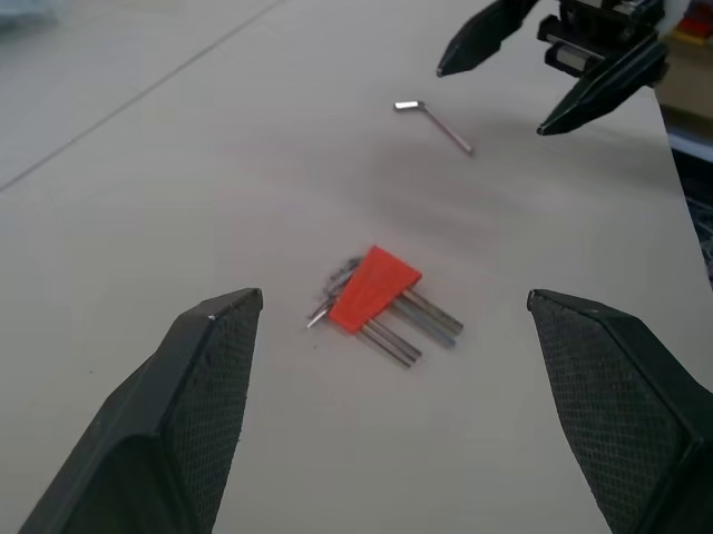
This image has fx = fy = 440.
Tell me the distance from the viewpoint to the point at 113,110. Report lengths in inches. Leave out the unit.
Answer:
11.3
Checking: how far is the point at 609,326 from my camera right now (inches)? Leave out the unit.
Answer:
2.9
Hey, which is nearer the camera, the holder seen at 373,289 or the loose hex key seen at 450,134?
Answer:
holder
